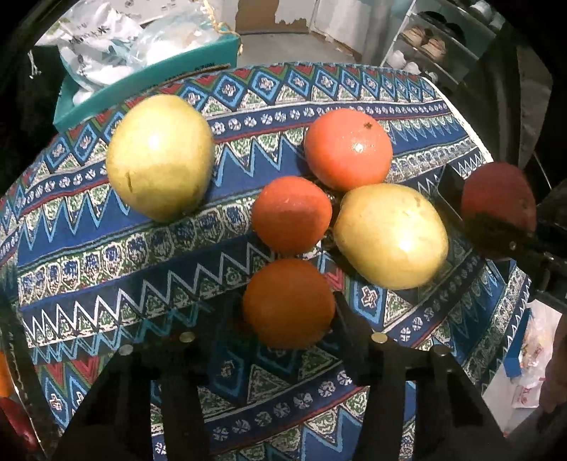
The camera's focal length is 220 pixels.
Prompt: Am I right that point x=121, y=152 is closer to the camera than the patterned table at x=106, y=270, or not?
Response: Yes

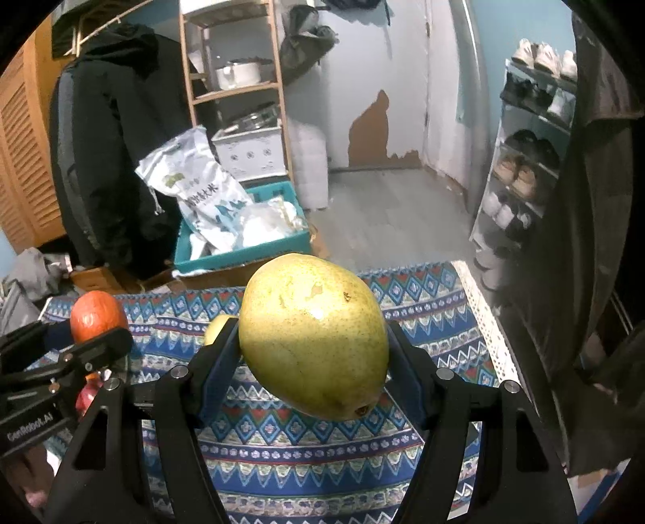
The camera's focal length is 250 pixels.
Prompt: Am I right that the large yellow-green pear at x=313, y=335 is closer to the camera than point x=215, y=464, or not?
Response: Yes

